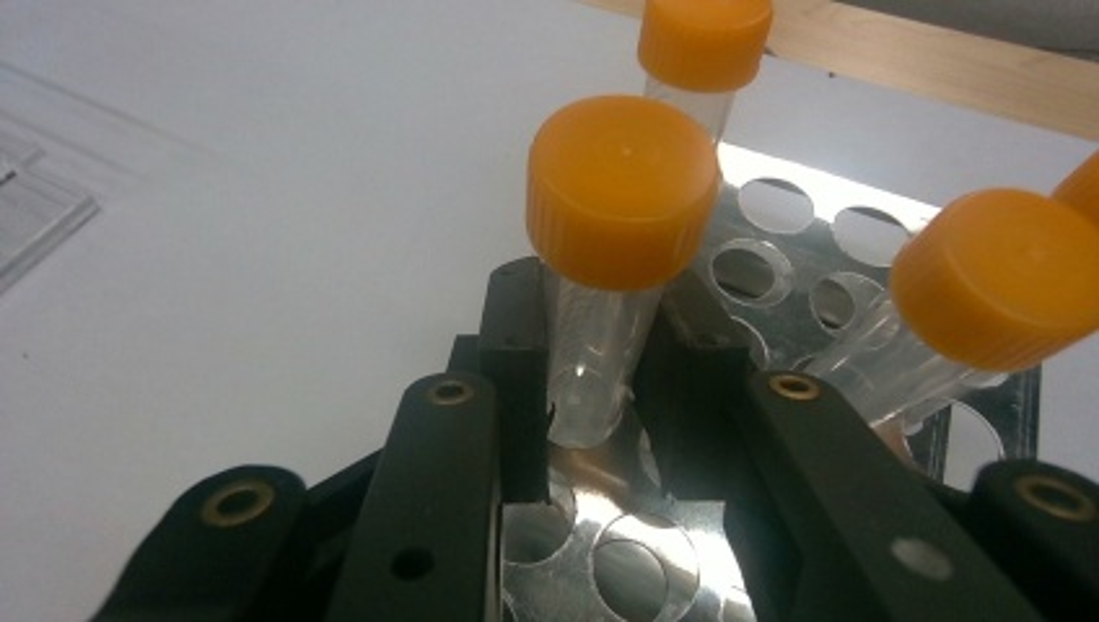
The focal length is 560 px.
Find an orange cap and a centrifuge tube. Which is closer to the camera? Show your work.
Orange cap: pixel (703, 34), depth ≈ 8.7 cm
Centrifuge tube: pixel (623, 177), depth ≈ 5.4 cm
Comparison: 5.4 < 8.7
Closer: centrifuge tube
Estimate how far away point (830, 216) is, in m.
0.140
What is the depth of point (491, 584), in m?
0.051
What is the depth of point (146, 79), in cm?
27.8
